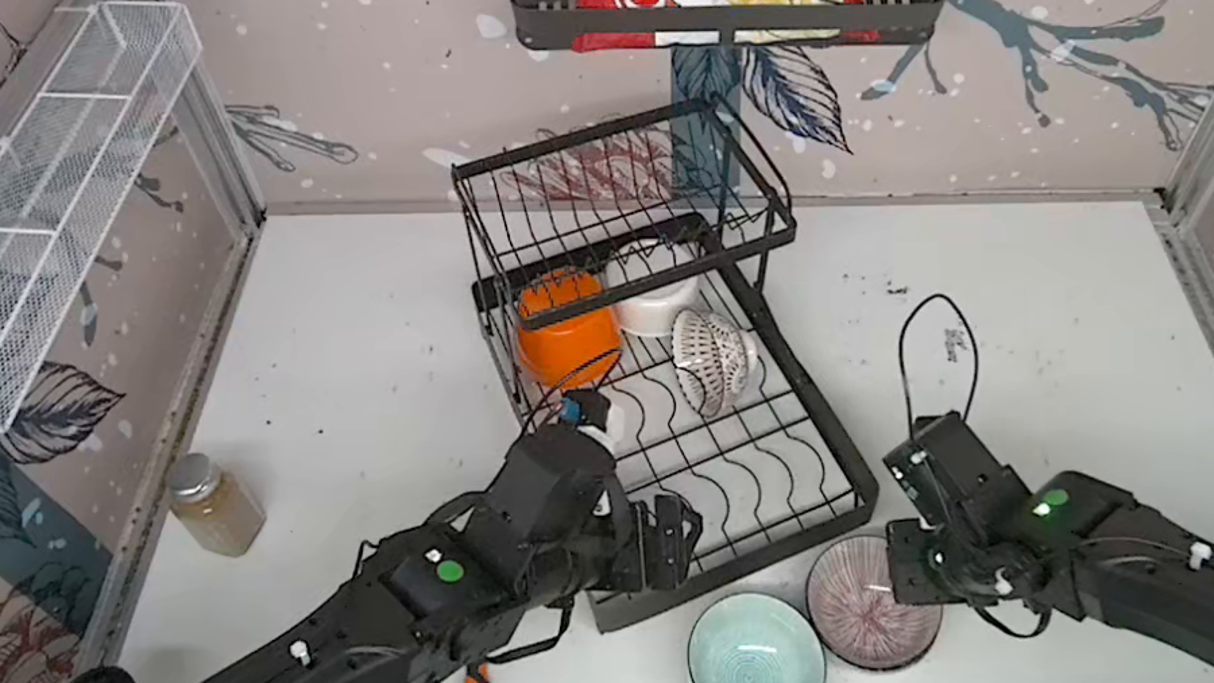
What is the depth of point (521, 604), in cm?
59.5
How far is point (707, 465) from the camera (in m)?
0.97
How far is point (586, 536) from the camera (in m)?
0.69
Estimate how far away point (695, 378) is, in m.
1.04
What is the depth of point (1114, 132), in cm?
120.8
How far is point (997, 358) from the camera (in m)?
1.08
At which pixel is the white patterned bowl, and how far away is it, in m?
(704, 357), 1.046 m
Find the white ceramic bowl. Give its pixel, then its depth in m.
(660, 309), 1.047 m
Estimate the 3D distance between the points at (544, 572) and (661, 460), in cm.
35.1
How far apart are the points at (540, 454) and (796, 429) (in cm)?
45.5
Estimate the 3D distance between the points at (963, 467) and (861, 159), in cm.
62.7
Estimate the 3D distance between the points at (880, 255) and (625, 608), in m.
0.54
